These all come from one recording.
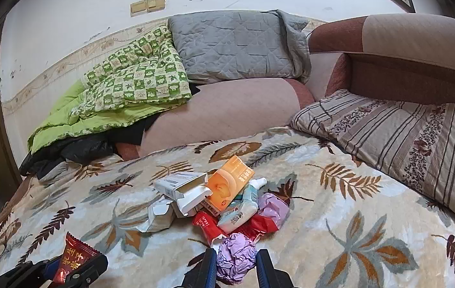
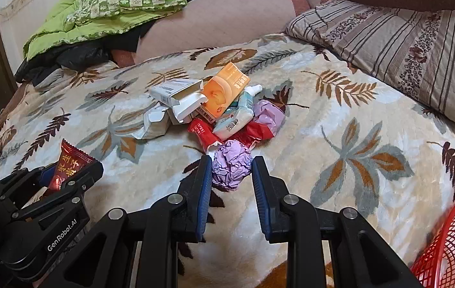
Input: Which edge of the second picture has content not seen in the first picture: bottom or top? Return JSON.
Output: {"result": "bottom"}
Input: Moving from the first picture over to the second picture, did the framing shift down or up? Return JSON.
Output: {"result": "down"}
